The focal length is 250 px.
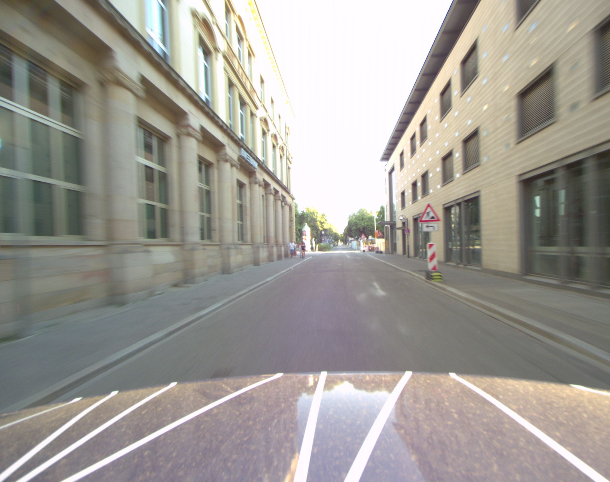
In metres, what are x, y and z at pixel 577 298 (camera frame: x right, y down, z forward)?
(6.67, 1.40, 5.57)

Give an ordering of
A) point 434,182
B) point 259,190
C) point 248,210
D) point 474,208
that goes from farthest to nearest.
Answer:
1. point 259,190
2. point 248,210
3. point 434,182
4. point 474,208

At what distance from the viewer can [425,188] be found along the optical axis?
55.0 feet

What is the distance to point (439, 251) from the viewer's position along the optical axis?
14.0 metres

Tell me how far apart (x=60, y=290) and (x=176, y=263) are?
12.2ft

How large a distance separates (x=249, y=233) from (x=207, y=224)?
4.59m

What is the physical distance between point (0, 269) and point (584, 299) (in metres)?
11.5

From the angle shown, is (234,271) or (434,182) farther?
(434,182)

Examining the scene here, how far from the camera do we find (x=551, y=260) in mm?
7338

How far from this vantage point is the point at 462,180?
11207 millimetres

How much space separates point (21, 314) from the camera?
4.97 metres

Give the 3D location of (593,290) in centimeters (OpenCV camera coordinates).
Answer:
(666, 113, 521)

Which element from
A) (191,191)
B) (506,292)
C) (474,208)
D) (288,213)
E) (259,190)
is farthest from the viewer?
(288,213)

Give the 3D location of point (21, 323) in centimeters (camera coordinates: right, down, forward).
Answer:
(-512, 151, 495)

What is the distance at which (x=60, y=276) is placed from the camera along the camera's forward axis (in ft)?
18.5

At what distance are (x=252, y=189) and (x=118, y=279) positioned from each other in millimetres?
11504

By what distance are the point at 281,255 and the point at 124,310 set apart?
55.6 feet

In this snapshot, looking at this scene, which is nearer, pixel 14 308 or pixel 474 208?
pixel 14 308

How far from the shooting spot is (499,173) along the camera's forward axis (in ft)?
27.9

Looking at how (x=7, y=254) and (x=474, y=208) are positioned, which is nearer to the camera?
(x=7, y=254)

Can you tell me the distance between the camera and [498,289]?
7.18m

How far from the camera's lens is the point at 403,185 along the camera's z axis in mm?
21889

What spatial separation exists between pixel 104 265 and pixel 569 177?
39.4ft
